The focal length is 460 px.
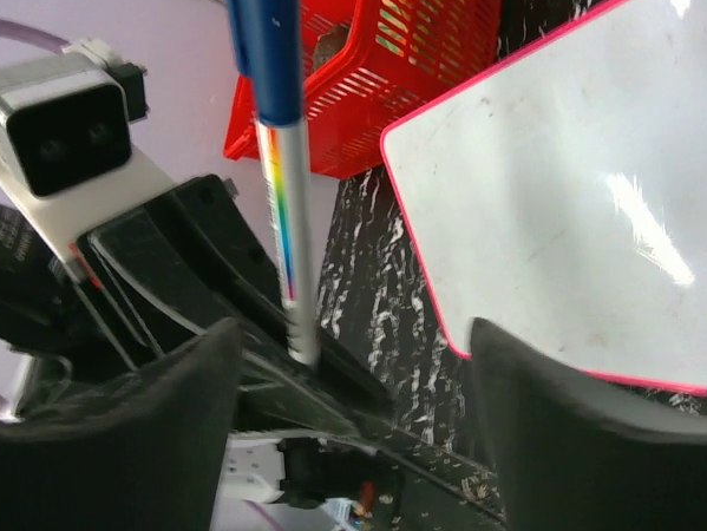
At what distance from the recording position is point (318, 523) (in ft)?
2.43

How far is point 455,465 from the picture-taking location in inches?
21.22

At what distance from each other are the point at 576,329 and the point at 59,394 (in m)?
0.39

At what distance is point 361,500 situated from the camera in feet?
2.10

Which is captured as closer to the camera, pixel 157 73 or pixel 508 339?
pixel 508 339

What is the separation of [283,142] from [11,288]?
19.2 centimetres

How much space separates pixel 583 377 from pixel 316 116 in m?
0.60

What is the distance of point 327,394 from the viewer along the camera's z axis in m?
0.16

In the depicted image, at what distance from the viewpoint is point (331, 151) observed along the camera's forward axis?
77.4 cm

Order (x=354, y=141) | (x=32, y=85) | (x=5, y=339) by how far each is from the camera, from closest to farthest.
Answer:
(x=32, y=85) → (x=5, y=339) → (x=354, y=141)

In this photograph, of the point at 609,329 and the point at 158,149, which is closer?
the point at 609,329

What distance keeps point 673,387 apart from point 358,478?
0.44 meters

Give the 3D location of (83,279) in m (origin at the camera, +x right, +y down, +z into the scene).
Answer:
(-0.107, 0.005, 0.184)

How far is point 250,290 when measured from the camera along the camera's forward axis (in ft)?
0.61

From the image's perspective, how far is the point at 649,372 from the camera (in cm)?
35.1

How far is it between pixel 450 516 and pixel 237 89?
0.76 m

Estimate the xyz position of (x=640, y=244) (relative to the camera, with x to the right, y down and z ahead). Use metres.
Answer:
(0.205, -0.015, 0.322)

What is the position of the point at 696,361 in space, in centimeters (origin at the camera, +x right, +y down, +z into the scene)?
(24.4, 6.8, 31.8)

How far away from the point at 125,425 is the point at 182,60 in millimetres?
900

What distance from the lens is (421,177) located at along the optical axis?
1.589 ft

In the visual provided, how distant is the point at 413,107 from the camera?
59.1 centimetres

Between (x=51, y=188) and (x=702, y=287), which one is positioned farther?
(x=702, y=287)

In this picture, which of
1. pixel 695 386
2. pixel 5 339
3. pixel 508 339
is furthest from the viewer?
pixel 695 386
